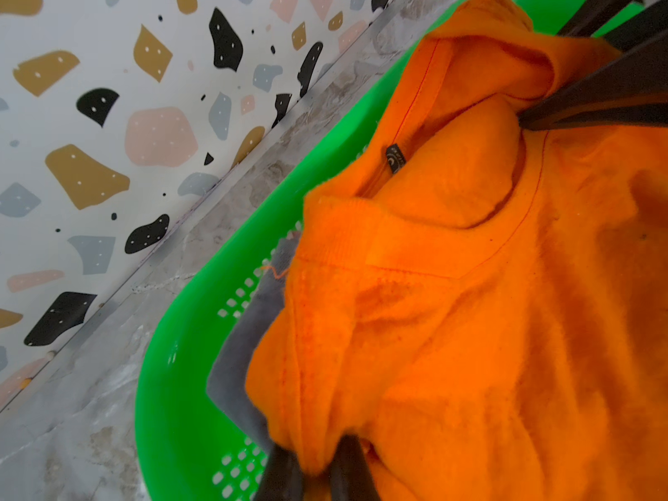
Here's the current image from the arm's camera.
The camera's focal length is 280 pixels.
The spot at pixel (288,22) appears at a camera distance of 27.5 centimeters.
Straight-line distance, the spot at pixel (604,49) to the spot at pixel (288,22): 25.4 centimeters.
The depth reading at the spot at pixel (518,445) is 11.2 centimeters.
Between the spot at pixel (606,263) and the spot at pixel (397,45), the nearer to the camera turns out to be the spot at pixel (606,263).
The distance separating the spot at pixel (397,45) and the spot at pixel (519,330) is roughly 32.7 centimeters.
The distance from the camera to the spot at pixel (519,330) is 12.8 centimeters.
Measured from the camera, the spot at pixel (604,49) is 12.1 centimeters away.
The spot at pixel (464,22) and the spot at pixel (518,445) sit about 16.5 centimeters from each other.
